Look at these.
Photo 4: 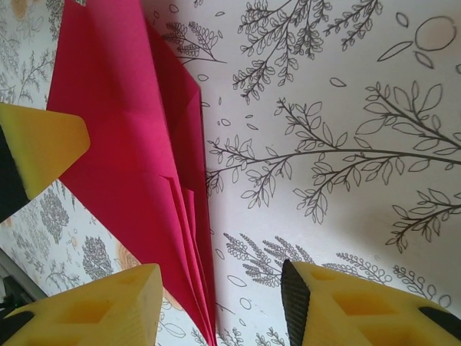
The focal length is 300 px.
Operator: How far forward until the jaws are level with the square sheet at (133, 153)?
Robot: 7.8 centimeters
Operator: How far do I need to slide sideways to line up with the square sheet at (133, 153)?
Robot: Left by 4.7 centimeters
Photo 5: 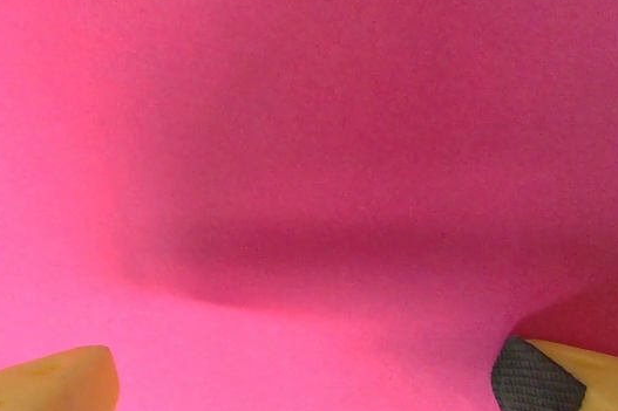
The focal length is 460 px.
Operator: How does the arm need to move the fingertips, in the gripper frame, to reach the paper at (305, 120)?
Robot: Left by 0.2 centimeters, then up by 4.6 centimeters, then forward by 1.7 centimeters
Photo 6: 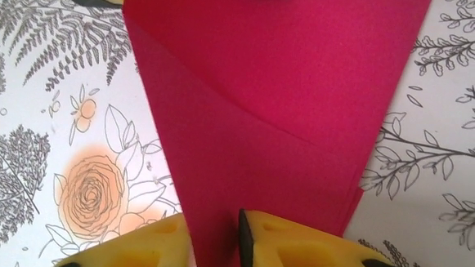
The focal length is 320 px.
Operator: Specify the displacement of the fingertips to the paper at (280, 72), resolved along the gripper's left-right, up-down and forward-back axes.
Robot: Right by 2.2 centimeters, then up by 3.4 centimeters, then forward by 3.7 centimeters
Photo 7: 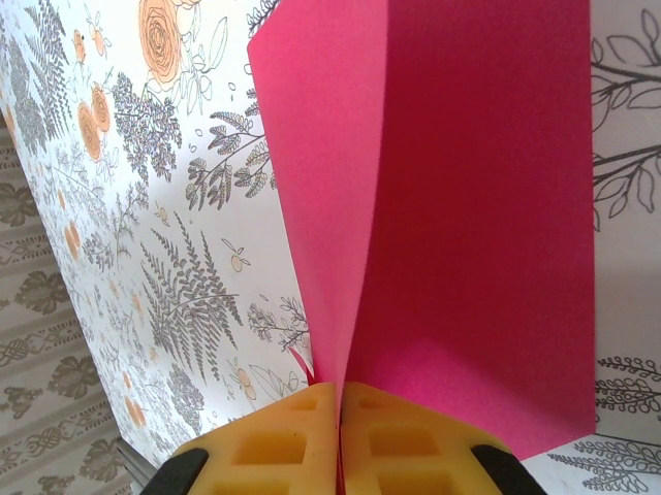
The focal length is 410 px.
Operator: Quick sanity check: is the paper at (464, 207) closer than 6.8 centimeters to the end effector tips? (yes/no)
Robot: Yes
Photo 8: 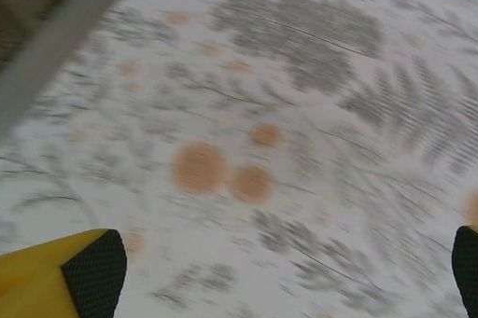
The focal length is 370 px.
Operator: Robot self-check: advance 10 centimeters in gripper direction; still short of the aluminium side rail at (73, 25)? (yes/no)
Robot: Yes
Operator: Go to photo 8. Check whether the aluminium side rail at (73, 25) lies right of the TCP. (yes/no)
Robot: No
